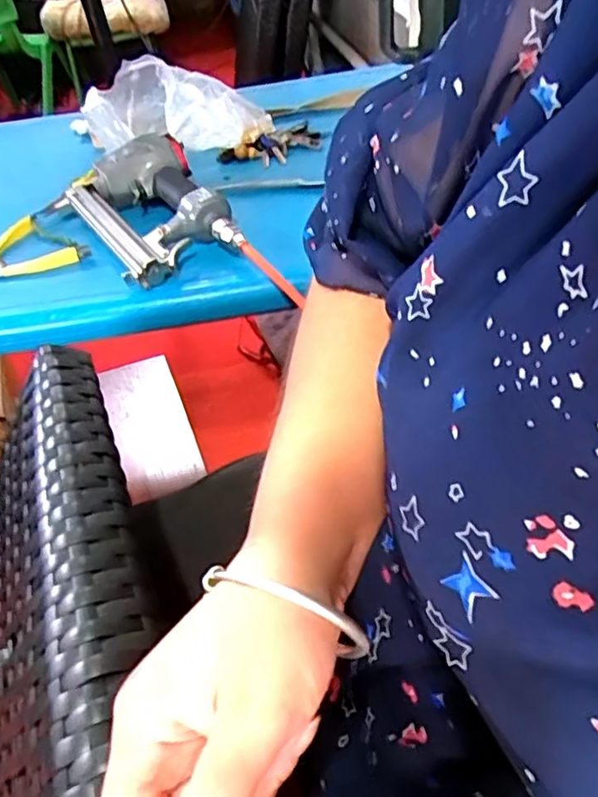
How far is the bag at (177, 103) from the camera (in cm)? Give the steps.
Edges: (82, 115), (269, 115)
Physical span ≈ 25.3 cm
Apparent span = 269 - 82 = 187 px
Focal length ≈ 610 px
Depth = focal length * physical span / apparent span = 610 * 25.3 / 187 = 82.5 cm
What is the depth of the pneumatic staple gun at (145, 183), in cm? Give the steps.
Edges: (141, 136), (238, 249)
Physical span ≈ 17.4 cm
Apparent span = sqrt((238 - 141)^2 + (249 - 136)^2) = 149 px
Depth = focal length * physical span / apparent span = 610 * 17.4 / 149 = 71.2 cm
